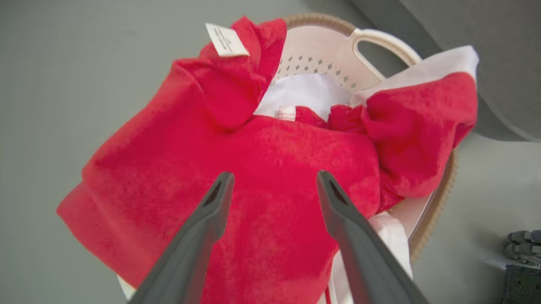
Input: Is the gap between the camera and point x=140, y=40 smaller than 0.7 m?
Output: Yes.
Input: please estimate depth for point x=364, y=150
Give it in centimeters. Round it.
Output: 18 cm.
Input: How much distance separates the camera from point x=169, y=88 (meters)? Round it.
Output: 0.15 m.
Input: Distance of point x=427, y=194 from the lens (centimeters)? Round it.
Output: 17 cm.
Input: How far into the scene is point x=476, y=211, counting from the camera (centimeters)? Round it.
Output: 36 cm.
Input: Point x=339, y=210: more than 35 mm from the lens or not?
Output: Yes.
